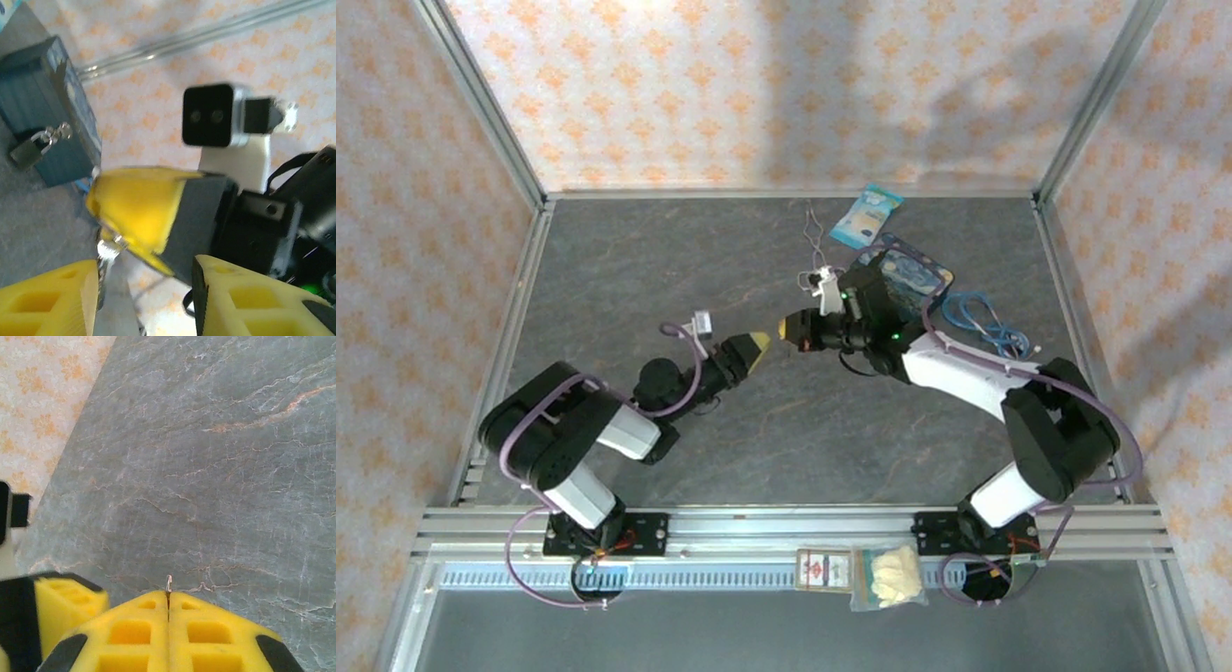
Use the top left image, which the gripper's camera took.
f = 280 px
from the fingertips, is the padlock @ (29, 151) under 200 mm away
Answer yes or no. No
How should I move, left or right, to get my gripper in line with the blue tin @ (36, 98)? Left
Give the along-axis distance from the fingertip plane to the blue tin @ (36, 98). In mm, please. 242 mm
